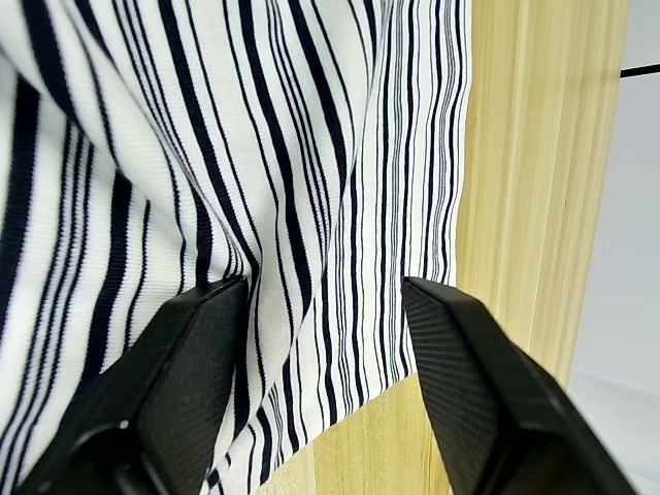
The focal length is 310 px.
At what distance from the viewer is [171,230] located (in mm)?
80

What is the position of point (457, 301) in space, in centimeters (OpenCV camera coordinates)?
(3.0, 0.8, 7.2)

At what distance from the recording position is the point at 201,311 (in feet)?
0.235

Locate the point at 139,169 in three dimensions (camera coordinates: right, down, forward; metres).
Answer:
(-0.043, -0.022, 0.071)

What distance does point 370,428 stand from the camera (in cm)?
15.9

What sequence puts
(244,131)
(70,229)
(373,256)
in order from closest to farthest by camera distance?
(70,229)
(244,131)
(373,256)

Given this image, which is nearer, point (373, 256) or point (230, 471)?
point (230, 471)

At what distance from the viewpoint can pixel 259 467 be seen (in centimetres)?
10.4

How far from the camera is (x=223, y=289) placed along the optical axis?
8.6cm

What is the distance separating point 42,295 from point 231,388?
1.88 inches

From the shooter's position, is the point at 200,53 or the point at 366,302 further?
the point at 366,302

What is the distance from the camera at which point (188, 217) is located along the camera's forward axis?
0.080 metres

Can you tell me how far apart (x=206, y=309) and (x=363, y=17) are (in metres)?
0.106

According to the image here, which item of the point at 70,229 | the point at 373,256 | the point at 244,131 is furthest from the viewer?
the point at 373,256

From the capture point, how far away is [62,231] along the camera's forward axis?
0.067 m

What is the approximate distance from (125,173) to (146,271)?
0.92 inches

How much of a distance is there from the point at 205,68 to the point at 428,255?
0.448ft

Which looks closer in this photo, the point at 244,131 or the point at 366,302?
the point at 244,131

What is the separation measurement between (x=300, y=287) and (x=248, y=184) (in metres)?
0.036

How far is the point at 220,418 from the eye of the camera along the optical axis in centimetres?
7.9

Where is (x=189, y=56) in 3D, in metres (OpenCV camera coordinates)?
(-0.035, -0.052, 0.078)

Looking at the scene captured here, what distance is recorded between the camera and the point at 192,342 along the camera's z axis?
0.216 feet

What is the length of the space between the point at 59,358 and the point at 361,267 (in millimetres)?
103
